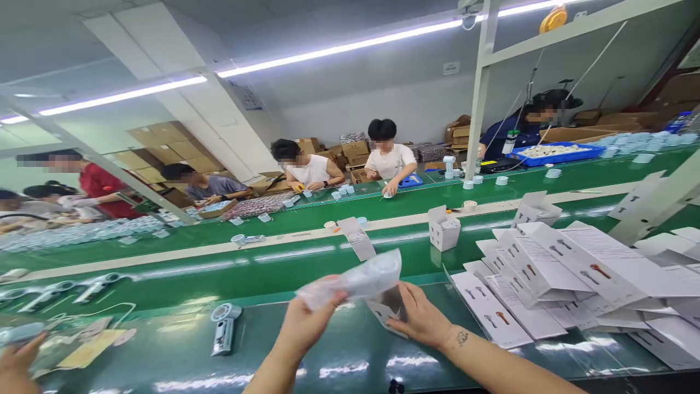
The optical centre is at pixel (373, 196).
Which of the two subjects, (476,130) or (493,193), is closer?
(476,130)

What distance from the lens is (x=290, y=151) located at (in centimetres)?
121.5

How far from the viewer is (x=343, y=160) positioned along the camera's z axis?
366.5cm

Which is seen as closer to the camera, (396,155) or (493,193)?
(493,193)

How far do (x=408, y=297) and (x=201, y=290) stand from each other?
3.486 feet

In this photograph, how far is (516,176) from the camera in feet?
3.519

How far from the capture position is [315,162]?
4.548 feet

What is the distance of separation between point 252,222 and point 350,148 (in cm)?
271.0

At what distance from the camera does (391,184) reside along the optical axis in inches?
41.98

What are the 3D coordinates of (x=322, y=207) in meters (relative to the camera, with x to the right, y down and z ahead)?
(-0.379, 0.105, 1.282)

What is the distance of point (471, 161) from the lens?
1.072 meters

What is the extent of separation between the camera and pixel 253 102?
10.601 ft

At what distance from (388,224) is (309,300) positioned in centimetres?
64.4

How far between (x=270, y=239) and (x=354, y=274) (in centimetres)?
87.6

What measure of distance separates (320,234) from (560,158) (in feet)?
5.548

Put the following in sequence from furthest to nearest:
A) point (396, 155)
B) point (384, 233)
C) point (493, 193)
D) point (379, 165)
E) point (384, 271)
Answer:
point (379, 165)
point (396, 155)
point (493, 193)
point (384, 233)
point (384, 271)

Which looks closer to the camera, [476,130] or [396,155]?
[476,130]

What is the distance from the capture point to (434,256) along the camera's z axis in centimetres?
74.2

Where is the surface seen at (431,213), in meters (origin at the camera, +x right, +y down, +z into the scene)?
(0.209, 0.081, 0.625)

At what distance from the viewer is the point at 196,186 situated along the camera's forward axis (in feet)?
6.053

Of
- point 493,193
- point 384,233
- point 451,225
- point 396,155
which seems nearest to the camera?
point 451,225

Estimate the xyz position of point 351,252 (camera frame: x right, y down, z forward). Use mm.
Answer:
(-100, 335, 782)

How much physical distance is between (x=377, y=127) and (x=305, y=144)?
2903 millimetres
